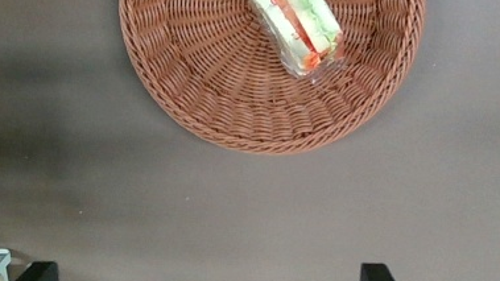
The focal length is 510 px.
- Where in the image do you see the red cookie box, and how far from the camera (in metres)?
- Not in the image.
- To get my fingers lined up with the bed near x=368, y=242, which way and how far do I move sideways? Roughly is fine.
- Not visible.
- Ignoring left-right and up-down, how far ahead of the fingers along the approach axis is the basket near x=184, y=67? Roughly is fine.
- 0.40 metres.
- The gripper should point straight at the sandwich near x=286, y=4. How far must it move in each in-plane direction? Roughly is fine.
- Right 0.04 metres / up 0.09 metres.
